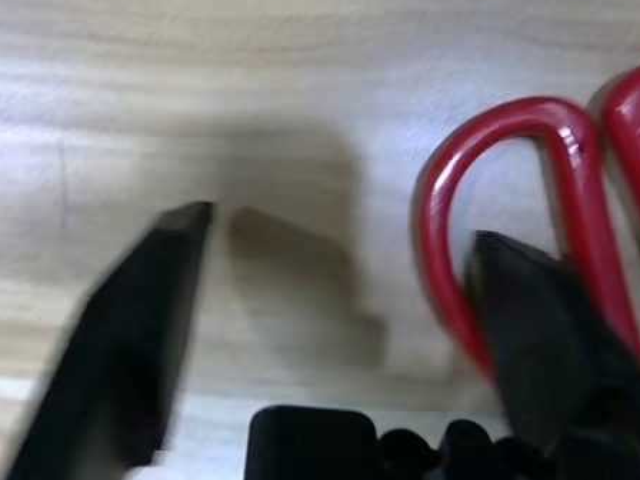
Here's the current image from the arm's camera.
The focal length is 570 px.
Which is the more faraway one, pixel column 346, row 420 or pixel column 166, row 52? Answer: pixel column 166, row 52
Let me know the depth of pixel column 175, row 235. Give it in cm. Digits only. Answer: 9.8
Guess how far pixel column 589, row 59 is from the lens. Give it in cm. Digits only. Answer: 11.8
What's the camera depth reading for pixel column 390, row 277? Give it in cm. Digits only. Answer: 12.6
